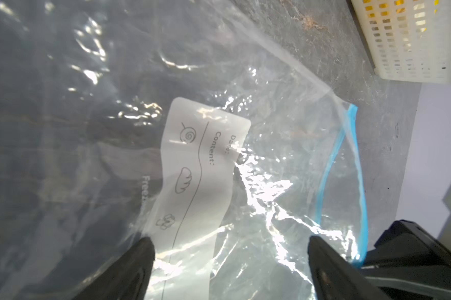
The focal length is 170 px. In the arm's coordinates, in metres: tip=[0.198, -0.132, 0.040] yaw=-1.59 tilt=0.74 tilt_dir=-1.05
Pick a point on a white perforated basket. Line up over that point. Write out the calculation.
White perforated basket: at (415, 32)
Where the gripper would land: (199, 226)
Error right in the image ≈ 0.243 m
Error up in the image ≈ 0.165 m
Image right, in the arm's axes = (cos(yaw), sin(yaw)) = (cos(-1.59), sin(-1.59)) = (-0.019, -1.000)
Image up, in the arm's axes = (-sin(yaw), cos(yaw)) = (1.000, -0.019)
Move = error right * image right + error up * image up = 0.243 * (-0.019, -1.000) + 0.165 * (1.000, -0.019) = (0.160, -0.246) m
Target = tip + move = (0.198, -0.132) + (0.160, -0.246) = (0.358, -0.378) m
Length of the move = sqrt(0.160^2 + (-0.246)^2) = 0.293 m
Lined up to begin with (within 0.02 m)? 0.293 >= 0.02, so no
